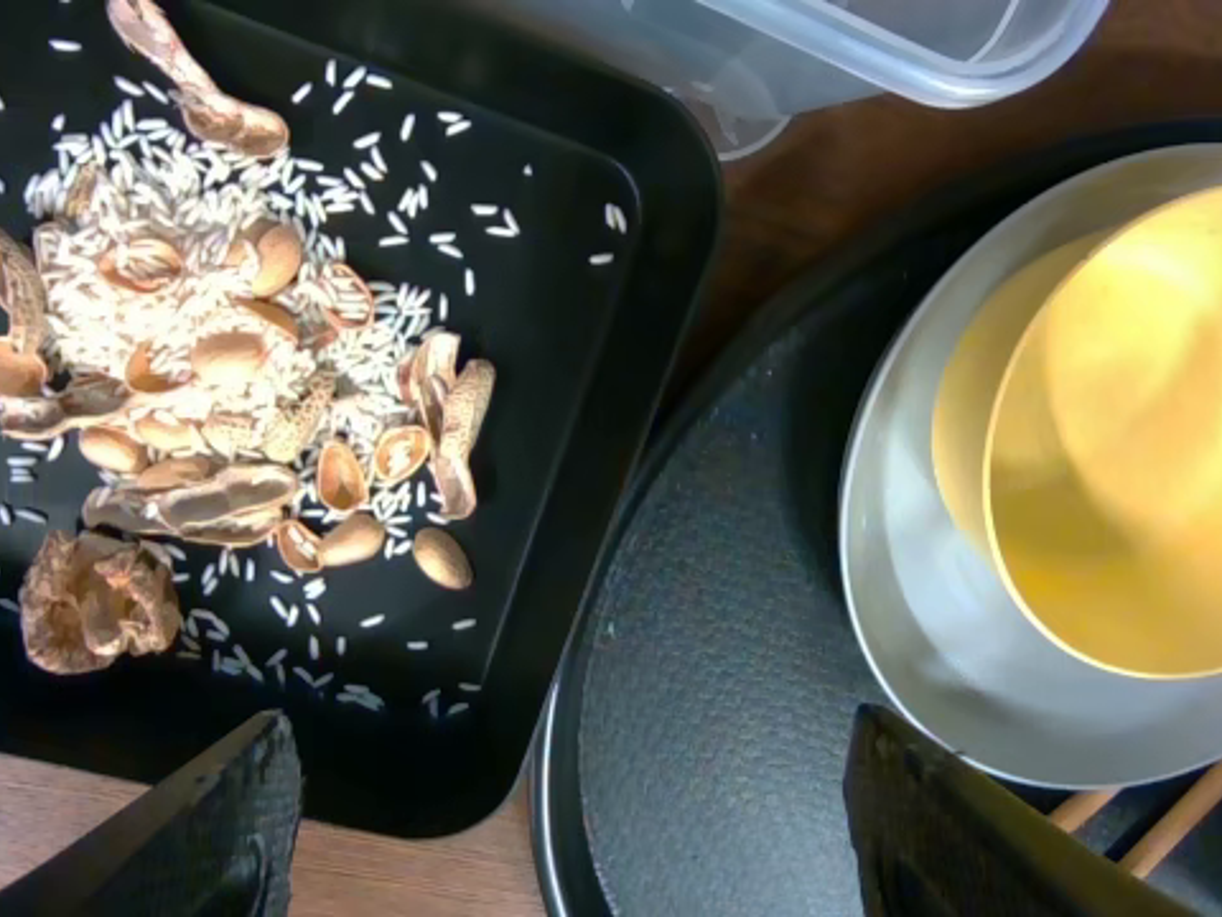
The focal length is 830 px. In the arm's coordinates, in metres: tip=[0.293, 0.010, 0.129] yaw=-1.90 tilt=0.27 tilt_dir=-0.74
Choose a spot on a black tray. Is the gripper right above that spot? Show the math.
Black tray: pixel (581, 141)
Going straight down, the gripper lands at: (521, 480)
Offset right in the image ≈ 0.015 m
Offset up in the image ≈ 0.089 m
Image right, in the arm's axes = (cos(yaw), sin(yaw)) = (cos(-1.90), sin(-1.90)) = (-0.323, -0.946)
Image up, in the arm's axes = (-sin(yaw), cos(yaw)) = (0.946, -0.323)
Move = offset right × image right + offset up × image up = 0.015 × (-0.323, -0.946) + 0.089 × (0.946, -0.323) = (0.079, -0.043) m
Target = tip + move = (0.293, 0.010) + (0.079, -0.043) = (0.372, -0.033) m
Distance to move = √(0.079² + (-0.043)²) = 0.090 m
Lined up (within 0.02 m)? 0.090 ≥ 0.02, so no
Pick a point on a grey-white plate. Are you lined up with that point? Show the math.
Grey-white plate: pixel (1055, 724)
Going straight down, the gripper lands at: (521, 480)
Offset right in the image ≈ 0.169 m
Offset up in the image ≈ -0.082 m
Image right, in the arm's axes = (cos(yaw), sin(yaw)) = (cos(-1.90), sin(-1.90)) = (-0.323, -0.946)
Image up, in the arm's axes = (-sin(yaw), cos(yaw)) = (0.946, -0.323)
Move = offset right × image right + offset up × image up = 0.169 × (-0.323, -0.946) + (-0.082) × (0.946, -0.323) = (-0.132, -0.133) m
Target = tip + move = (0.293, 0.010) + (-0.132, -0.133) = (0.161, -0.123) m
Distance to move = √((-0.132)² + (-0.133)²) = 0.187 m
Lined up (within 0.02 m)? 0.187 ≥ 0.02, so no
